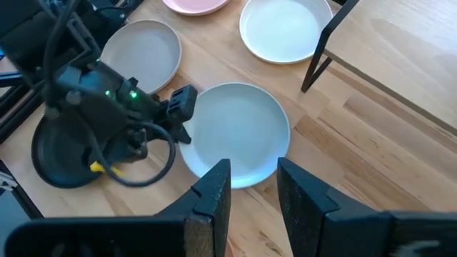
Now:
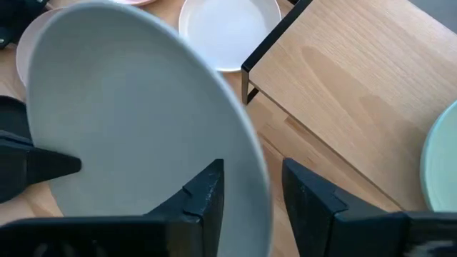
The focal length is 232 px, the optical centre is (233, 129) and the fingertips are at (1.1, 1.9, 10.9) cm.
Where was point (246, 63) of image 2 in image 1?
[327, 28]
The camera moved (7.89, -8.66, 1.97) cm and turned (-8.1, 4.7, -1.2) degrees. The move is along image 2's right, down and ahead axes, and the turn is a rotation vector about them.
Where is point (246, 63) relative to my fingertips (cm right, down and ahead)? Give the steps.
In image 1: (327, 28)
Lens distortion: small
Corrected for the turn = (327, 28) rotated by (8.1, -4.7, 1.2) degrees = (314, -8)
Shift in y = -8 - 63 = -71 px
Pixels from centre = -8 - 129 = -137 px
Depth = (focal length × move down - pixels from centre × move ahead) / shift = (232 × (-8.66) - (-137) × 1.97) / (-71) = (-2009.12 - (-269.89)) / (-71) = -1739.23 / (-71) = 24.5 cm
Right of the camera = (x - centre x) × depth / focal length = (246 - 233) × 24.5 / 232 = 1.4 cm
Down from the camera = (y - centre y) × depth / focal length = (63 - 129) × 24.5 / 232 = -7.0 cm
From the fingertips = (right, down, depth) - fingertips = (1.4, -7.0, 24.5) - (1.1, 1.9, 10.9) = (0.3, -8.9, 13.6) cm
Between the fingers? no
